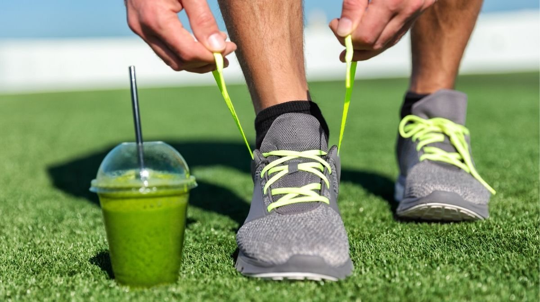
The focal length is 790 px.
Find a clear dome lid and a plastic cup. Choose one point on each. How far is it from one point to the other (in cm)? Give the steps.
Clear dome lid: at (147, 177), depth ≈ 71.1 cm
Plastic cup: at (144, 212), depth ≈ 70.9 cm
Offset across the image ≈ 3.2 cm
Depth offset = 71.1 − 70.9 = 0.2 cm
Distance = √(offset across the image² + depth offset²) = √(3.2² + 0.2²) = 3.2 cm
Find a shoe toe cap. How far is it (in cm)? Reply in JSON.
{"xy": [296, 237], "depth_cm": 77.1}
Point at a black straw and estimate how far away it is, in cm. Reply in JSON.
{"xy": [136, 116], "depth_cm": 74.0}
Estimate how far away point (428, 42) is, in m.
1.101
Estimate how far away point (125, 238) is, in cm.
72.1
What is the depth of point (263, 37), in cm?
88.1
